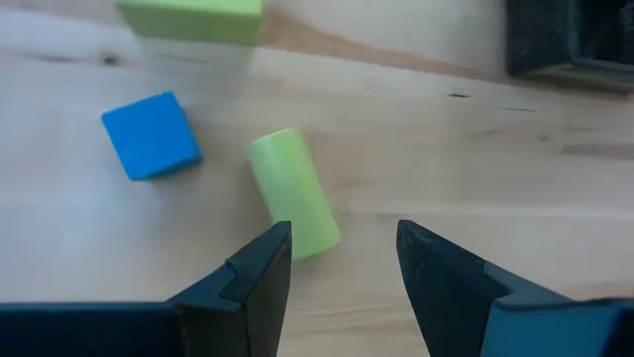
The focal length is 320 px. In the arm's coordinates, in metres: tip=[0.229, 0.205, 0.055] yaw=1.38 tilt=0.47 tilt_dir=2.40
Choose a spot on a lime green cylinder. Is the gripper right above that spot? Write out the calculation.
Lime green cylinder: pixel (293, 193)
Spot straight below the gripper: (316, 225)
Error right in the picture ≈ -0.011 m
Error up in the picture ≈ 0.015 m
Picture right, in the arm's axes = (cos(yaw), sin(yaw)) = (cos(1.38), sin(1.38)) = (0.190, 0.982)
Picture up, in the arm's axes = (-sin(yaw), cos(yaw)) = (-0.982, 0.190)
Move = error right × picture right + error up × picture up = -0.011 × (0.190, 0.982) + 0.015 × (-0.982, 0.190) = (-0.017, -0.008) m
Goal = tip + move = (0.229, 0.205) + (-0.017, -0.008) = (0.212, 0.197) m
Length of the move = √((-0.017)² + (-0.008)²) = 0.019 m
Lined up (within 0.02 m)? 0.019 < 0.02, so yes
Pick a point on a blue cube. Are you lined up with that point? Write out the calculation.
Blue cube: pixel (151, 134)
Spot straight below the gripper: (316, 225)
Error right in the picture ≈ -0.073 m
Error up in the picture ≈ 0.040 m
Picture right, in the arm's axes = (cos(yaw), sin(yaw)) = (cos(1.38), sin(1.38)) = (0.190, 0.982)
Picture up, in the arm's axes = (-sin(yaw), cos(yaw)) = (-0.982, 0.190)
Move = error right × picture right + error up × picture up = -0.073 × (0.190, 0.982) + 0.040 × (-0.982, 0.190) = (-0.053, -0.064) m
Goal = tip + move = (0.229, 0.205) + (-0.053, -0.064) = (0.176, 0.141) m
Length of the move = √((-0.053)² + (-0.064)²) = 0.083 m
Lined up (within 0.02 m)? 0.083 ≥ 0.02, so no
